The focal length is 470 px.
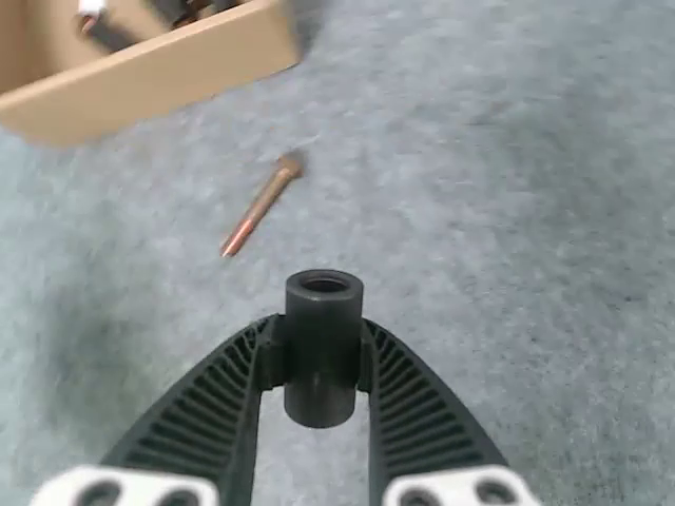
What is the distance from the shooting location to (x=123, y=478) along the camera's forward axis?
73 mm

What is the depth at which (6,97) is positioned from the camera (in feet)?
0.887

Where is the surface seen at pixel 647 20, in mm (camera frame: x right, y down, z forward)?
(179, -139, 283)

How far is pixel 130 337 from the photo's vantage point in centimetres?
31.6

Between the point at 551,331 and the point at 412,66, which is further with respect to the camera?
the point at 412,66

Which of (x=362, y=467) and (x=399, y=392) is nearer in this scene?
(x=399, y=392)

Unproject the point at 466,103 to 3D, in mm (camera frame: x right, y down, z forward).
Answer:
(73, -93, 295)

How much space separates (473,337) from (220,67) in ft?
0.732

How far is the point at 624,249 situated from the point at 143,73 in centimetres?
29.4

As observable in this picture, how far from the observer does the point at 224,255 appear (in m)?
0.308

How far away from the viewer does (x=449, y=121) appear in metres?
0.296

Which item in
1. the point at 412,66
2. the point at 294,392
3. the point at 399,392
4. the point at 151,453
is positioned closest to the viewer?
the point at 151,453

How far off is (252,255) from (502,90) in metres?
0.187

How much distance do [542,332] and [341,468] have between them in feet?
0.471

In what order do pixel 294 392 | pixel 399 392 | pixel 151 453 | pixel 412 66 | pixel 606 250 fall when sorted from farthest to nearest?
pixel 412 66, pixel 606 250, pixel 294 392, pixel 399 392, pixel 151 453

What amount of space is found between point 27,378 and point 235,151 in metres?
0.211

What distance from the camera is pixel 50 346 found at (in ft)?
1.067

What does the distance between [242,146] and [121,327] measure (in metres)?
0.145

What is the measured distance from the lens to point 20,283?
0.333 m

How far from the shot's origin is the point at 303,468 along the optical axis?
0.290 meters

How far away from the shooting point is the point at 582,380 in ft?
0.884

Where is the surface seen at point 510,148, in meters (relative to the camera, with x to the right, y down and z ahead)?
(0.099, -0.064, 0.288)

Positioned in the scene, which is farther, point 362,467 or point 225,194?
point 225,194
